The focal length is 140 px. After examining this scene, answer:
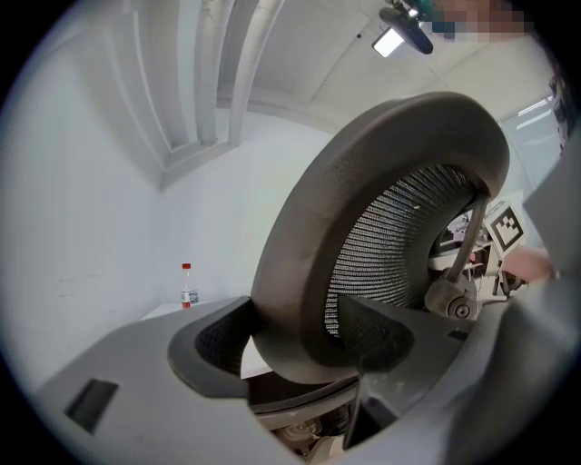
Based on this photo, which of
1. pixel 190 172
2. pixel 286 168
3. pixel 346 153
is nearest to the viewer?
pixel 346 153

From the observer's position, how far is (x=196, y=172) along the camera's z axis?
2.642 ft

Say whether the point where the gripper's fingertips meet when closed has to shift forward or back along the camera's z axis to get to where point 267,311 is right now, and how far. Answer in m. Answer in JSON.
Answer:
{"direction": "back", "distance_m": 0.019}

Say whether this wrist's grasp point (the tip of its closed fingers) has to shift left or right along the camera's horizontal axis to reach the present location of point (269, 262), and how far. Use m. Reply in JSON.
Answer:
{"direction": "left", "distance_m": 0.024}

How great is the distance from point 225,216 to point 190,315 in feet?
2.839

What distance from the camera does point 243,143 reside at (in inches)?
39.04

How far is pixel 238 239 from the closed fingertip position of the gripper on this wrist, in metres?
0.802

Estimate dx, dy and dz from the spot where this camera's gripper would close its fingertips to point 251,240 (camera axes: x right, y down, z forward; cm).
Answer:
(-27.2, 0.8, 75.2)

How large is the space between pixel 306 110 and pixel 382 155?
230.9cm

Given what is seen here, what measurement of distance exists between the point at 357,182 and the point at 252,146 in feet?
3.975

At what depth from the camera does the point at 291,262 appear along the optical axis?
0.087 metres

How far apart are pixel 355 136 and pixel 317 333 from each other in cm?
14.3

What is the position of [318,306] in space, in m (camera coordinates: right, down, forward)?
(0.018, 0.055, 0.092)

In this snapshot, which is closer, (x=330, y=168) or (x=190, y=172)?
(x=330, y=168)

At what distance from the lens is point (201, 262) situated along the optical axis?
71.5 cm

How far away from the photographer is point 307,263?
0.279 ft

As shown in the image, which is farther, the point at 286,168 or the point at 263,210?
the point at 286,168

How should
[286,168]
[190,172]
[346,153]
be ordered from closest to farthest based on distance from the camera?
[346,153] → [190,172] → [286,168]

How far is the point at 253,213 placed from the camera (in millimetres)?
906

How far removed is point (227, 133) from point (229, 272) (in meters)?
1.060

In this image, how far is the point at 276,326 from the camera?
0.089 m

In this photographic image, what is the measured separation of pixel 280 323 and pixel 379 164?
4.99 inches

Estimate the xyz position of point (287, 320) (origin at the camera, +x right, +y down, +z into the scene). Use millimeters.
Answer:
(-4, 64, 87)

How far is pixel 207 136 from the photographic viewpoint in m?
0.809

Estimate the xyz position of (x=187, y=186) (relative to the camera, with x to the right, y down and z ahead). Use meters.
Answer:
(-0.707, -0.297, 0.764)

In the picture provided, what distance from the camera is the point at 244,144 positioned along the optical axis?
99.0 cm

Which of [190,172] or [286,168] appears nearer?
[190,172]
